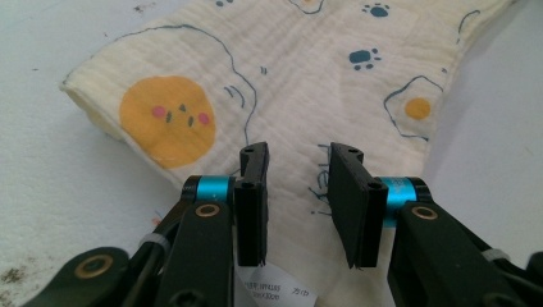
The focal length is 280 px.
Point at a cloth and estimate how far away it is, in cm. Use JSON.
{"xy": [296, 73], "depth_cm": 13.9}
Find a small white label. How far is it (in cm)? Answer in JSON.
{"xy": [274, 289], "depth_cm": 9.6}
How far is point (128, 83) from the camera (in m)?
0.112
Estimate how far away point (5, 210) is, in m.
0.107
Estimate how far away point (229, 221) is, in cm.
6.6
